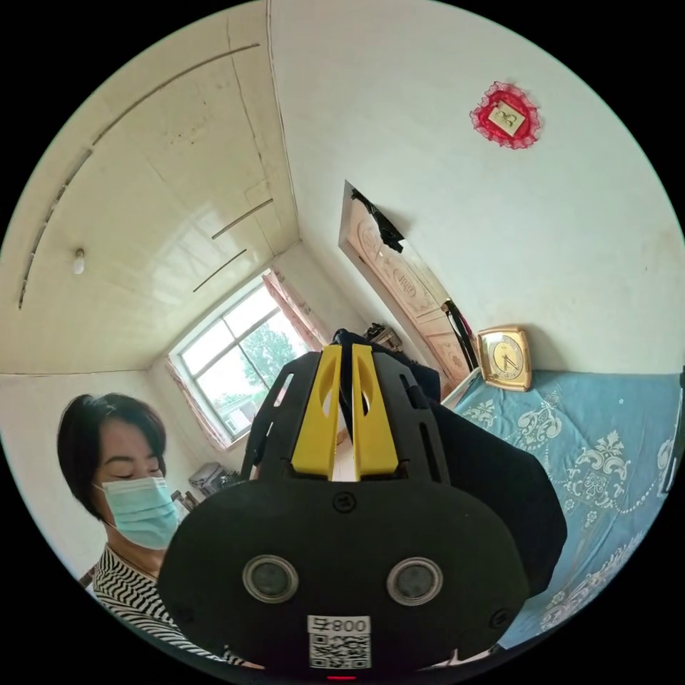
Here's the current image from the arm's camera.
The real-world distance between the spot at pixel 197,374 and the spot at pixel 374,214 is approximately 403 centimetres.
From the viewpoint, the spot at pixel 257,349 is farther than the spot at pixel 370,285 by approximately 123 centimetres.
The depth of the spot at pixel 197,374 is 330 centimetres.
Measured point to point, the spot at pixel 269,272 and the spot at pixel 253,230 are 101 centimetres apart.
Along the camera's viewing axis, the spot at pixel 374,214 is 120 centimetres out.
From the look of it, the spot at pixel 253,230 is 226 centimetres from the camera.
From the lens, the spot at pixel 272,251 is about 304 centimetres away.
distance from the spot at pixel 370,285 to the spot at pixel 272,251 is roughly 198 centimetres
